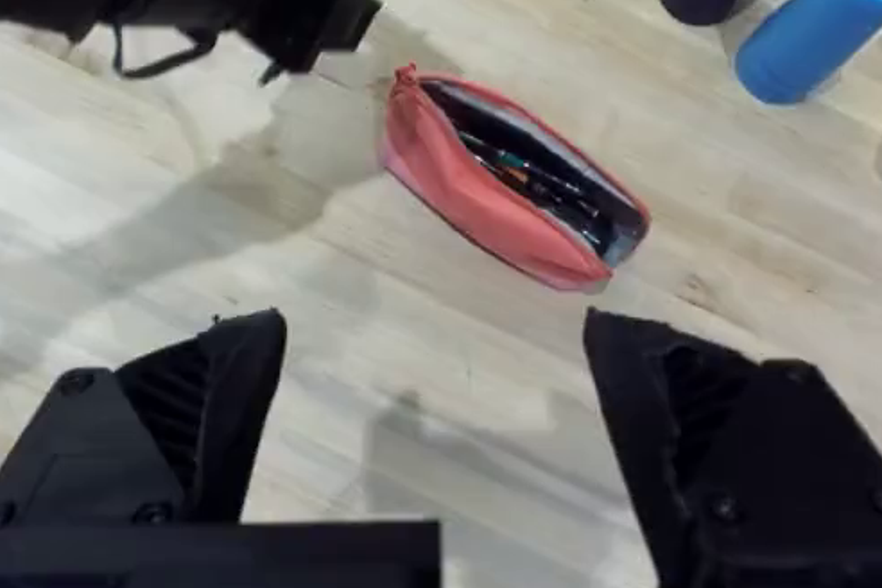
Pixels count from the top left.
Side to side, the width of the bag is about 0.102 m.
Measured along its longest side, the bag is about 0.222 m.
